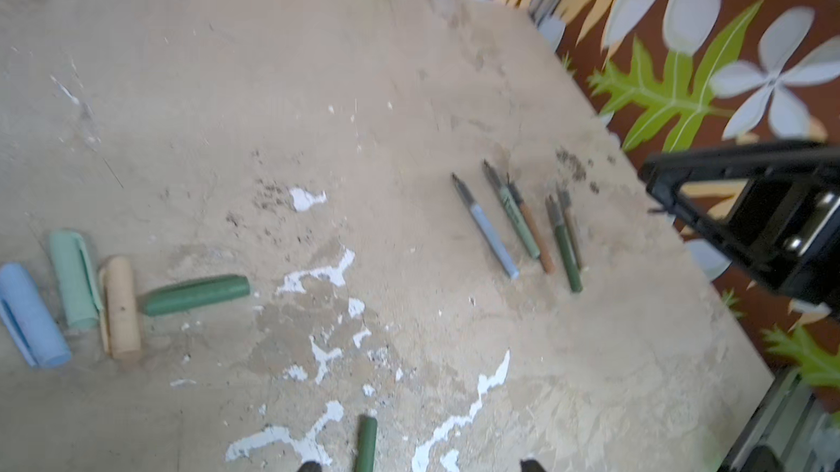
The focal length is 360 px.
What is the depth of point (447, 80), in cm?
46.9
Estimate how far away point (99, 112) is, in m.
0.261
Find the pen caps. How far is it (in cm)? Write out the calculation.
Position in the image: (120, 308)
Endpoints: (111, 256), (125, 358)
Span in pixels = √((125 − 111)² + (358 − 256)²) = 103 px
Real span ≈ 5.9 cm
Depth = focal length × real span / span in pixels = 360 × 5.9 / 103 = 20.6 cm
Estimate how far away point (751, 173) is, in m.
0.177
